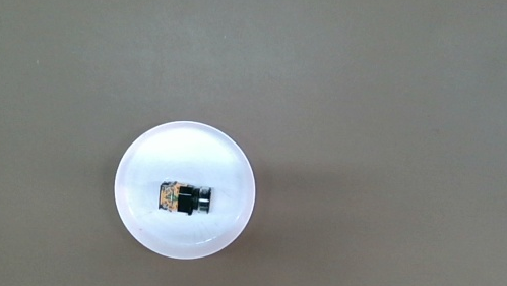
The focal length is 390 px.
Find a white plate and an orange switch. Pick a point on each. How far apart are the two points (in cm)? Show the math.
White plate: pixel (186, 236), depth ≈ 54.7 cm
Orange switch: pixel (183, 198), depth ≈ 50.6 cm
Difference in the image plane ≈ 5.3 cm
Depth difference = 54.7 − 50.6 = 4.1 cm
Straight-line distance = √(difference in the image plane² + depth difference²) = √(5.3² + 4.1²) = 6.7 cm
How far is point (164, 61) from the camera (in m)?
0.503
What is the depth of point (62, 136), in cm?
52.1
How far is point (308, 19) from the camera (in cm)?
49.4
